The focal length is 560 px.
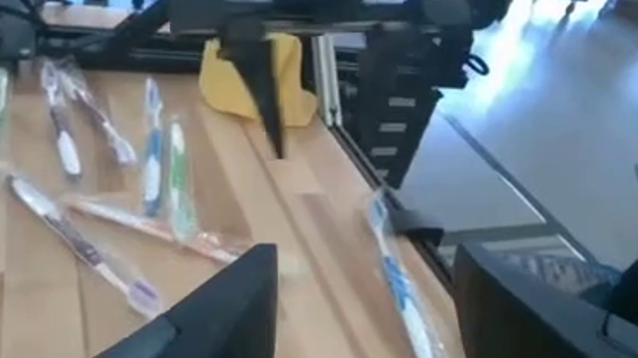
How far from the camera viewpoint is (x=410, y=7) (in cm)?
34.3

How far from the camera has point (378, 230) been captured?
48.8cm

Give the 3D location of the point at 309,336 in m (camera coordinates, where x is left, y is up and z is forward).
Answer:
(0.007, -0.108, 0.383)

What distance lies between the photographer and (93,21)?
68.4 centimetres

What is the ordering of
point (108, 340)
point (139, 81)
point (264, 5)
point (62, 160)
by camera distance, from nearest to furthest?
point (264, 5)
point (108, 340)
point (62, 160)
point (139, 81)

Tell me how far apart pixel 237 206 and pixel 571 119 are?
3169 millimetres

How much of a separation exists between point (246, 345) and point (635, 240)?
258.4cm

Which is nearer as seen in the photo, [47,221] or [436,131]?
[47,221]

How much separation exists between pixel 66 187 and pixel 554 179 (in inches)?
97.34

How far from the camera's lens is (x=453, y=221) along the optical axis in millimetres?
2085

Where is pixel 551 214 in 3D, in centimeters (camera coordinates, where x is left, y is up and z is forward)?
(-96.3, -14.8, 228.9)

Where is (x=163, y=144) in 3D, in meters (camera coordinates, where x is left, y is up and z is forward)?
(0.146, 0.033, 0.524)

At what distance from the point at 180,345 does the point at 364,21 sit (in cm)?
28.8

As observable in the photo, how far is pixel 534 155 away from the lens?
270.6 cm

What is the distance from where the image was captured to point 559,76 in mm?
3796

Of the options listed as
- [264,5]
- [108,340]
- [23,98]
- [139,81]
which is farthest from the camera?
[139,81]

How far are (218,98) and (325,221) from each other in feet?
0.655

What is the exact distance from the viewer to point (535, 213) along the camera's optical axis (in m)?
2.269

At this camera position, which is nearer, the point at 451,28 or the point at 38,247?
the point at 451,28

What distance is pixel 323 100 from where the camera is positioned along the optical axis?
647mm

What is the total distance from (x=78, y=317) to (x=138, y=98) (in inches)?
11.40

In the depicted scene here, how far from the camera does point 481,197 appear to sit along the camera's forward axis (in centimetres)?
226.9

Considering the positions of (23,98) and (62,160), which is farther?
(23,98)
